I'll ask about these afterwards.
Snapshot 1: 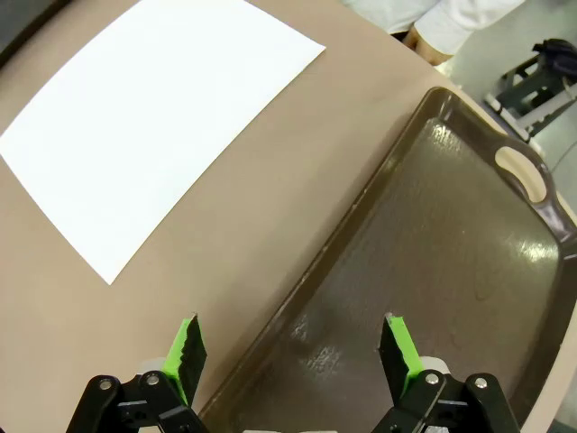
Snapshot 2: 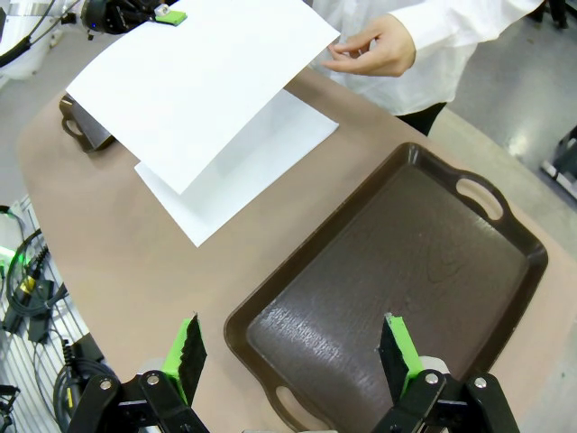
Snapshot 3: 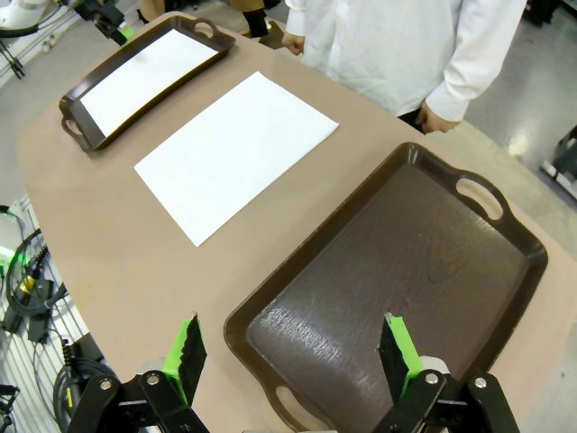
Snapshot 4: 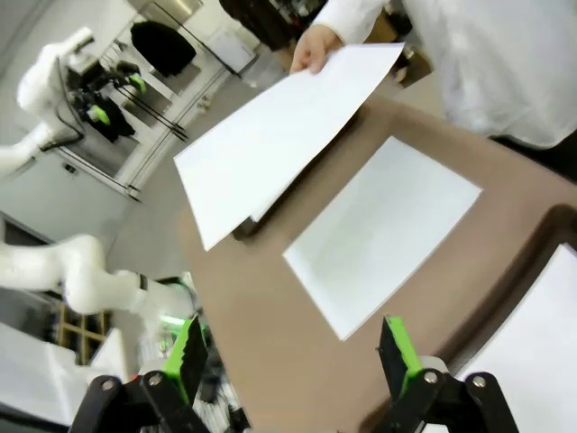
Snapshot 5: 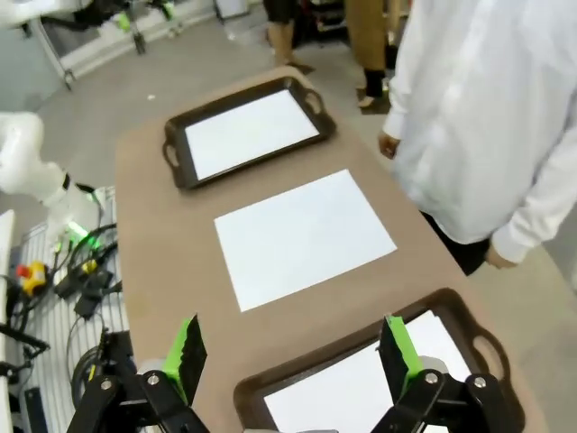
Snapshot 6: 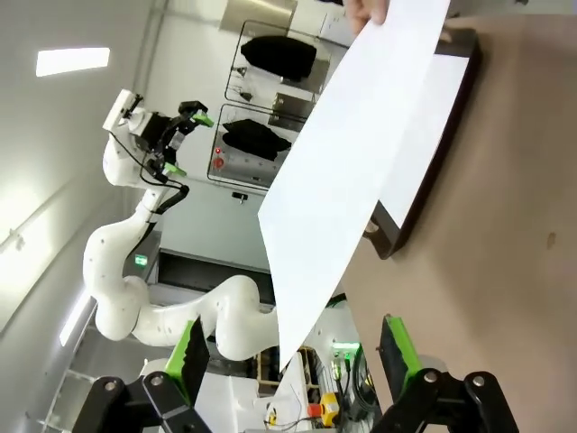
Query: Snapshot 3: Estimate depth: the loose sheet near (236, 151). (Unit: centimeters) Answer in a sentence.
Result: It's roughly 51.3cm from the lens.
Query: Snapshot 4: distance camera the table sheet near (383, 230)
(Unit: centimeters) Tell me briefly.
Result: Looks like 48.4cm.
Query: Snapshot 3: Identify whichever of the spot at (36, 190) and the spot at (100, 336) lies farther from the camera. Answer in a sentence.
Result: It would be the spot at (36, 190).
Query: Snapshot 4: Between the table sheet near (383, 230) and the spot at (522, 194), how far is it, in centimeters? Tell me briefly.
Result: About 21.7cm, straight-line.
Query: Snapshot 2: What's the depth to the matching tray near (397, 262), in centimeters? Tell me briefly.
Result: 41.1cm.
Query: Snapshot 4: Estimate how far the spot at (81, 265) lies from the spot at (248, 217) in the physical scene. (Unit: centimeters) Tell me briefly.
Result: Roughly 45.0cm.
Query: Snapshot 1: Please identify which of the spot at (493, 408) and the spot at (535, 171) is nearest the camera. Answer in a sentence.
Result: The spot at (493, 408) is closer.
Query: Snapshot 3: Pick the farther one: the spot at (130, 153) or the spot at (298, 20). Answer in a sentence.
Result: The spot at (298, 20) is more distant.
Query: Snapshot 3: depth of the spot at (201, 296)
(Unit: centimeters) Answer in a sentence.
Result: I'd estimate 42.3cm.
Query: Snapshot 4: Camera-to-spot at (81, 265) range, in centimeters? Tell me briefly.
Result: Maybe 69.6cm.
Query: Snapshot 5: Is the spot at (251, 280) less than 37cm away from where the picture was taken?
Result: No.
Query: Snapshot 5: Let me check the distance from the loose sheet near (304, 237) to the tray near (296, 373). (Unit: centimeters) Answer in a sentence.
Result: It comes to 24.6cm.
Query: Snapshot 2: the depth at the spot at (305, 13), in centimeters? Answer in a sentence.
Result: It's 36.6cm away.
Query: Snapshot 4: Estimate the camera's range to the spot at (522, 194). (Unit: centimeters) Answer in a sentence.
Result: It's roughly 35.9cm from the lens.
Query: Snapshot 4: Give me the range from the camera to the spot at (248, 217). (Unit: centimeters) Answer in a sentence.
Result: The depth is 70.9cm.
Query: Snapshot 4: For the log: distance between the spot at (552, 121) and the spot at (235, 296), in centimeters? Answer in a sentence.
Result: They're about 68.6cm apart.
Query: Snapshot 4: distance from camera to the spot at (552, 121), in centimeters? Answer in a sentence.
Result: The camera is 41.1cm from the spot at (552, 121).
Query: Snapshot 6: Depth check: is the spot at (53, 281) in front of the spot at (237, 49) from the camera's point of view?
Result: Yes.
